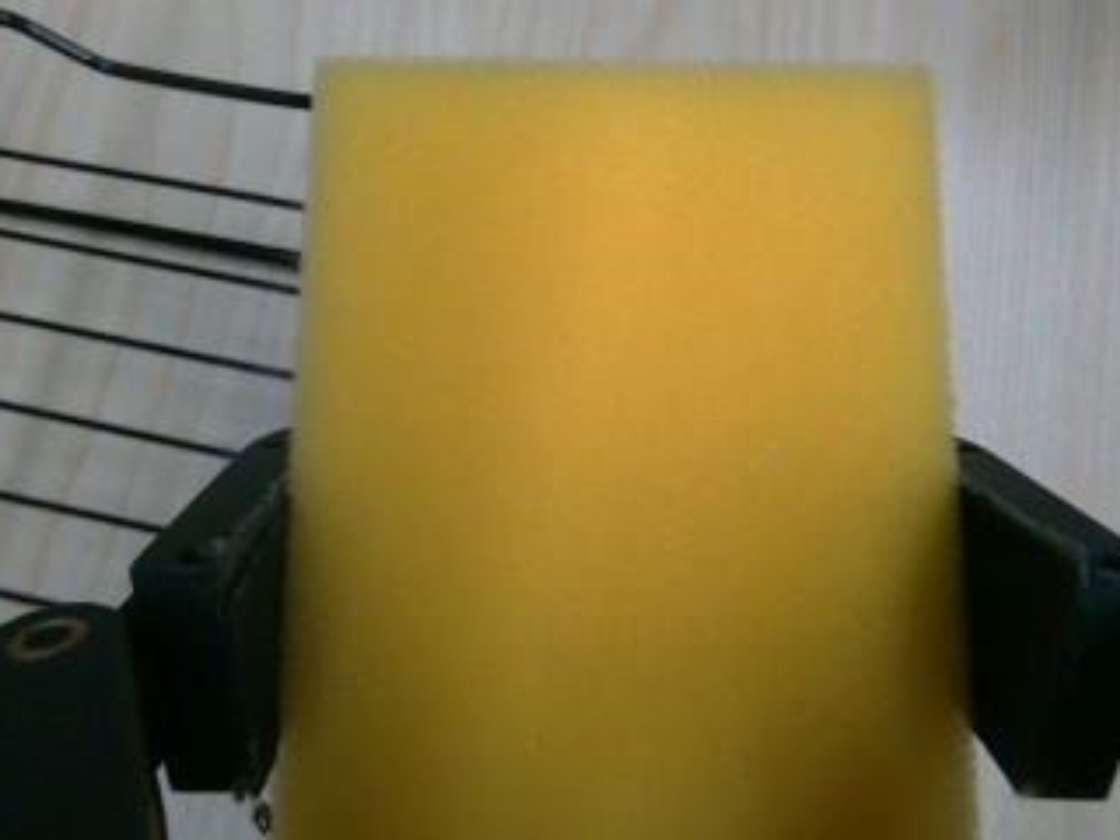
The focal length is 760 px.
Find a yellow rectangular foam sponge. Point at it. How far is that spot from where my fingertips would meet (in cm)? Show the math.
Where the fingertips would meet: pixel (604, 470), depth ~ 11.4 cm
Yellow rectangular foam sponge: pixel (624, 642), depth ~ 7.3 cm
Forward = object depth - fingertip depth = 7.3 - 11.4 = -4.1 cm
Right of the fingertips ~ -0.1 cm
Down from the fingertips ~ 1.4 cm
Distance = sqrt(forward**2 + right**2 + down**2) = sqrt((-4.1)**2 + (-0.1)**2 + 1.4**2) = 4.3 cm
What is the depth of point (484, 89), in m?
0.077
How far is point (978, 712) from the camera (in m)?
0.078
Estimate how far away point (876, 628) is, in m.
0.075
